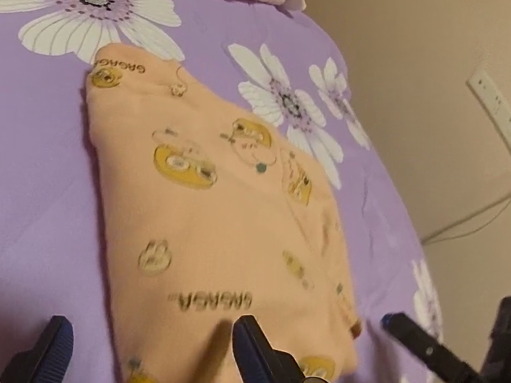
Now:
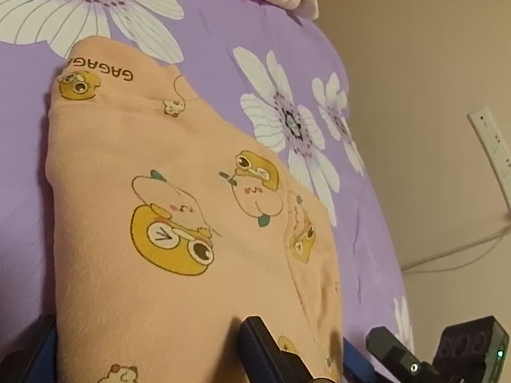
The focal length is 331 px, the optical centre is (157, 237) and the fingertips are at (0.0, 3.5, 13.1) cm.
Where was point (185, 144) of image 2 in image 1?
[190, 115]
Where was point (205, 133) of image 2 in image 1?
[206, 108]
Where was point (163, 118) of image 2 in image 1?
[171, 98]
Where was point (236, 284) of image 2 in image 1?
[237, 205]
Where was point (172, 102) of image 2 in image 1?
[176, 85]
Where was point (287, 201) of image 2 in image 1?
[280, 155]
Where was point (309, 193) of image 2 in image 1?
[306, 156]
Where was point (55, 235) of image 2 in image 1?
[101, 176]
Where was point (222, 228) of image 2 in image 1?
[223, 170]
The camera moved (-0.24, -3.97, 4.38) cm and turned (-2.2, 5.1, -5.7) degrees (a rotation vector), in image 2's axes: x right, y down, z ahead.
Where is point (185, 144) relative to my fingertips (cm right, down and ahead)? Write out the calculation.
Same point in image 1: (190, 115)
Lens distortion: too large to triangulate
Estimated depth ≈ 15.9 cm
Right of the camera = (x - centre x) × depth / focal length = (185 - 157) × 15.9 / 331 = 1.3 cm
Down from the camera = (y - centre y) × depth / focal length = (144 - 237) × 15.9 / 331 = -4.5 cm
Offset = (right, down, depth) - fingertips = (1.3, -4.5, 15.9) - (0.0, 3.5, 13.1) = (1.3, -8.0, 2.8) cm
Between the fingers? no
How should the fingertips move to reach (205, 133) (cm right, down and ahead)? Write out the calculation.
Same point in image 1: (206, 108)
Lens distortion: too large to triangulate
Estimated depth ≈ 17.3 cm
Right of the camera ≈ 2.6 cm
Down from the camera ≈ -5.7 cm
Offset = (right, down, depth) - fingertips = (2.6, -5.7, 17.3) - (0.0, 3.5, 13.1) = (2.6, -9.2, 4.2) cm
Between the fingers? no
